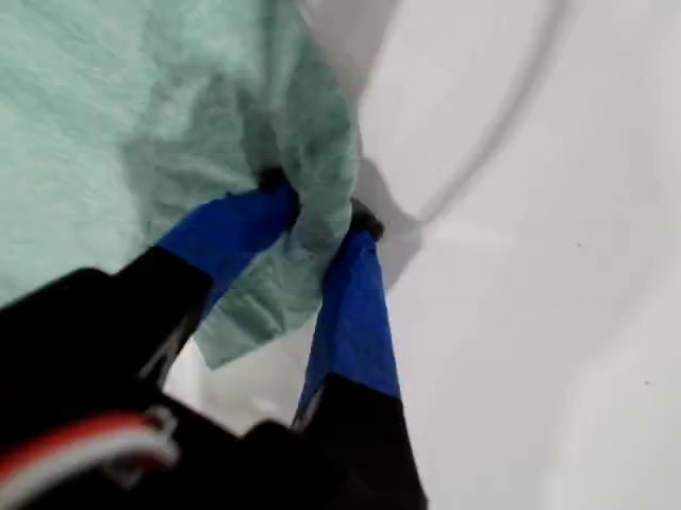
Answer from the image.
please estimate depth for the spot at pixel (427, 387)
0.236 m

Can you tell me which is farther away, the spot at pixel (554, 182) or the spot at pixel (507, 366)?
The spot at pixel (507, 366)

Tell me the distance from the camera to the spot at pixel (450, 260).
0.200 m

How far off is the spot at pixel (502, 283) from whoever took this picture?
0.200 m

